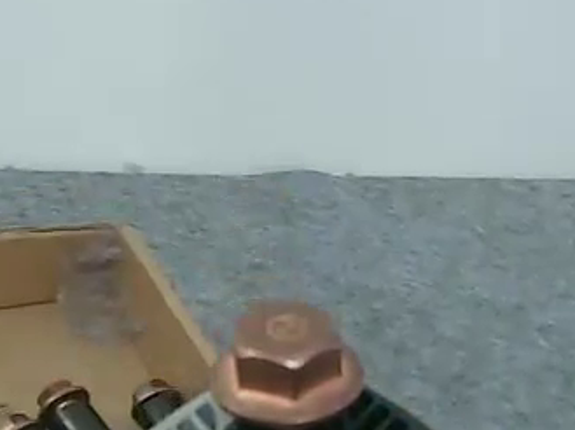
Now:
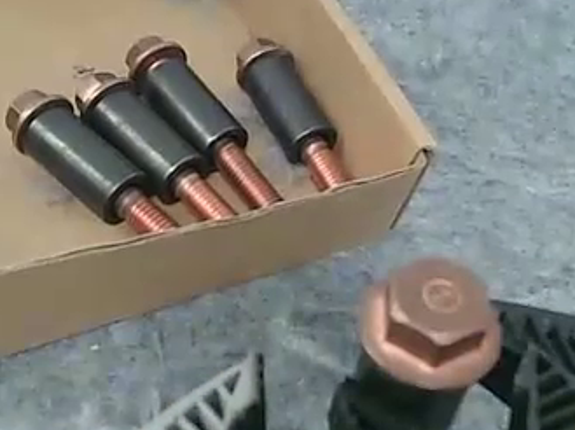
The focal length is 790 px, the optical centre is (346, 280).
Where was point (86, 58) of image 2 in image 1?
[2, 397]
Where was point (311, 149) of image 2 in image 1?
out of view
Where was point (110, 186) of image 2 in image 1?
out of view
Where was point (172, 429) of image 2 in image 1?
on the gripper
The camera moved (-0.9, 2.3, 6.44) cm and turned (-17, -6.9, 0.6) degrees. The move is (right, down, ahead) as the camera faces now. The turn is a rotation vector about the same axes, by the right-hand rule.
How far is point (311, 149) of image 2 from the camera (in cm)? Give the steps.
Same point in image 1: out of view, so can't triangulate
Estimated depth ≈ 24.0 cm
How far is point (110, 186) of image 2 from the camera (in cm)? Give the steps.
Same point in image 1: out of view, so can't triangulate
Estimated depth ≈ 21.5 cm
